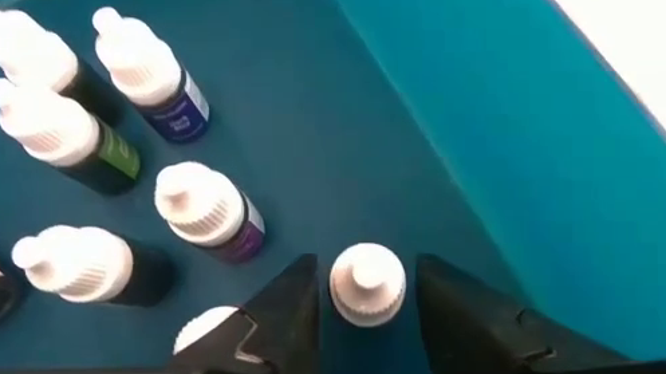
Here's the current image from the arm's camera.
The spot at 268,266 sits 0.131 metres from the camera.
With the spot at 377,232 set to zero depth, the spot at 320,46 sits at 0.023 metres.
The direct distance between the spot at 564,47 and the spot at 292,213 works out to 0.085 metres.
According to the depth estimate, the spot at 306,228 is 0.134 metres from the camera.
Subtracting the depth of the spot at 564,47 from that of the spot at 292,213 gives 0.055 metres.
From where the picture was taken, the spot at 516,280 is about 0.125 metres away.
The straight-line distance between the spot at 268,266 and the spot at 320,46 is 0.079 metres.
